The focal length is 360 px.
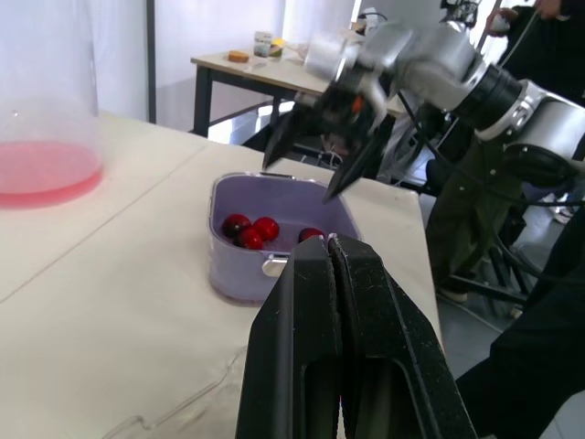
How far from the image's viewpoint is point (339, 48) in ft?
0.978

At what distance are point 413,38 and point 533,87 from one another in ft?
0.395

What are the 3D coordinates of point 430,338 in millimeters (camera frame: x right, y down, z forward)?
(23, 20, 61)

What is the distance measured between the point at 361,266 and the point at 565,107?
13.72 inches

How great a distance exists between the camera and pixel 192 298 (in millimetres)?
334

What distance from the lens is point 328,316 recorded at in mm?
62

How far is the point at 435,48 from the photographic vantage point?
303mm

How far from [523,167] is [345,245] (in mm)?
322

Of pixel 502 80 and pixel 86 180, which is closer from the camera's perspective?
pixel 502 80

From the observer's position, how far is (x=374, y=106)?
0.993ft

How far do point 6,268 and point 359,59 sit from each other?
0.370m

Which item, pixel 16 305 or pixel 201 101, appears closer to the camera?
pixel 16 305

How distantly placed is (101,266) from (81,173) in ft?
0.566

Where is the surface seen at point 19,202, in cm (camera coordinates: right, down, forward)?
(-31.8, -2.1, 40.8)

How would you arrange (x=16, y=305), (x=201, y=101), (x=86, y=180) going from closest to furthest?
(x=16, y=305) → (x=86, y=180) → (x=201, y=101)

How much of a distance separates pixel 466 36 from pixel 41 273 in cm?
43.9

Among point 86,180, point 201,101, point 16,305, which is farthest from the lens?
point 201,101

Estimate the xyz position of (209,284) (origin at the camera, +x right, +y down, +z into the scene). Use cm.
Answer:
(-8.4, 6.3, 35.2)

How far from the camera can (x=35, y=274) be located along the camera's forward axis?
0.329 meters

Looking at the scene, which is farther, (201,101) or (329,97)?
(201,101)

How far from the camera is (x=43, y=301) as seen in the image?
0.306m

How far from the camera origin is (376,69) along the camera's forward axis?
0.986 feet

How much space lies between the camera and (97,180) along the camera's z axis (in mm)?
479
